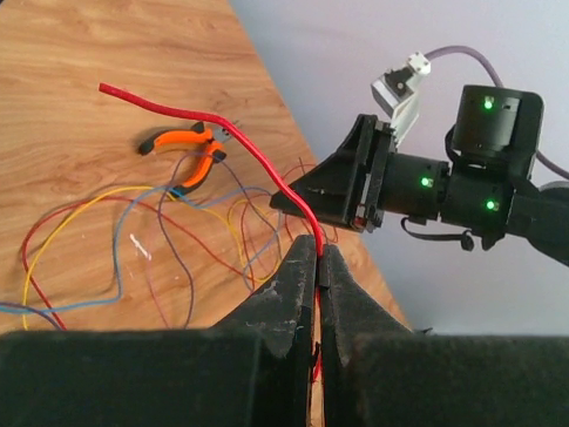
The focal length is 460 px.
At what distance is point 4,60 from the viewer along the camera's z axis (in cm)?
36.9

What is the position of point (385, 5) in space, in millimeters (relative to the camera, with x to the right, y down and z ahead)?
(154, -319, 678)

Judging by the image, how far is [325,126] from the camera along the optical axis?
0.771 meters

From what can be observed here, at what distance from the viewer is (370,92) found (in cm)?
72.1

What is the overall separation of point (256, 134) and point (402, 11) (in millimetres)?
301

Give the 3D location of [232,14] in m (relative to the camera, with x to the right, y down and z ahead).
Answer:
(-0.081, -0.313, 0.713)

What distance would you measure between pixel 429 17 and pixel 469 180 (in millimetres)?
385

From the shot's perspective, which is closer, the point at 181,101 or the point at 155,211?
the point at 155,211

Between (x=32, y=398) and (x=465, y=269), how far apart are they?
75.3 cm

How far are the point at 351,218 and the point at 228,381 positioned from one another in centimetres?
37.9

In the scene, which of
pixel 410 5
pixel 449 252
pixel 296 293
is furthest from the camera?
pixel 449 252

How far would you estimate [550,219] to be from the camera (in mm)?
341

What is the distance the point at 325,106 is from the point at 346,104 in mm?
38

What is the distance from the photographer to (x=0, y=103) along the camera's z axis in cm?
35.0

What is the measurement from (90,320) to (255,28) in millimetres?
612

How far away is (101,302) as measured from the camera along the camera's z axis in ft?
1.123

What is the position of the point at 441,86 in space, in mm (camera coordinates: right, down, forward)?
(237, -192, 668)

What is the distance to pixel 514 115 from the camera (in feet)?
1.153

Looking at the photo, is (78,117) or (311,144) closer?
(78,117)

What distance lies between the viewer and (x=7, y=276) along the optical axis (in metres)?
0.302

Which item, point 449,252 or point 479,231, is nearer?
point 479,231

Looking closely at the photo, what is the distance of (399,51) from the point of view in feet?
2.246

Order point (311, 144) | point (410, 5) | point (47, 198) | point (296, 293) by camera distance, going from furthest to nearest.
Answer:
point (311, 144)
point (410, 5)
point (47, 198)
point (296, 293)
